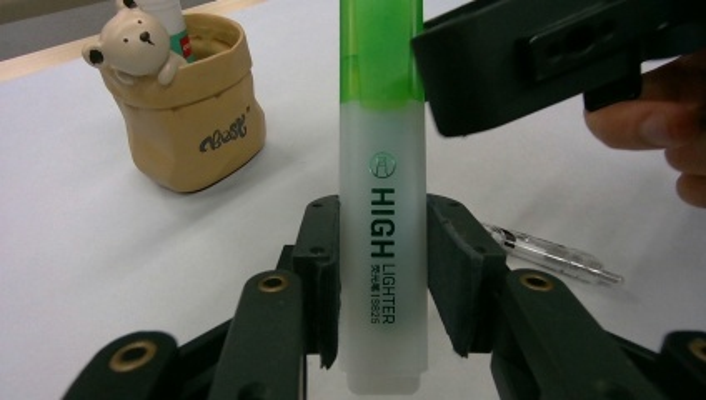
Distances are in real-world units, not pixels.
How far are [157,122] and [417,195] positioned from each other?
0.160 metres

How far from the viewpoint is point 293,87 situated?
31.0 centimetres

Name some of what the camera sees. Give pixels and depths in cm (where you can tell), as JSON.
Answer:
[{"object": "highlighter", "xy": [378, 207], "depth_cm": 8.4}, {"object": "clear pen", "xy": [553, 252]}]

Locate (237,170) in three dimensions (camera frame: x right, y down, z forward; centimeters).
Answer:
(-7.7, -2.0, 24.0)

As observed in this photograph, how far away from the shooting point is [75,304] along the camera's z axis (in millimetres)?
175

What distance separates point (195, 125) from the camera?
0.195m

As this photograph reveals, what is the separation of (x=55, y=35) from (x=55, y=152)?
2011 millimetres

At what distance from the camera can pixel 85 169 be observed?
0.782 feet

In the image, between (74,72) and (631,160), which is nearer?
(631,160)

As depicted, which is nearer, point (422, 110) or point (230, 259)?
point (422, 110)

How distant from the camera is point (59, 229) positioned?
8.10 inches

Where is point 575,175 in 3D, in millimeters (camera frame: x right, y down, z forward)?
(150, -16, 242)

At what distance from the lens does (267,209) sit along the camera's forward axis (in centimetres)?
21.8

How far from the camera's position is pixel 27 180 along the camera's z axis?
0.231 m

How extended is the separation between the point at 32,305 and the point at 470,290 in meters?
0.209

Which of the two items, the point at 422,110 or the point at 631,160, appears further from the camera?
the point at 631,160

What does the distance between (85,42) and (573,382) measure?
1.705ft

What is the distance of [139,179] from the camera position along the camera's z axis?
9.18 inches
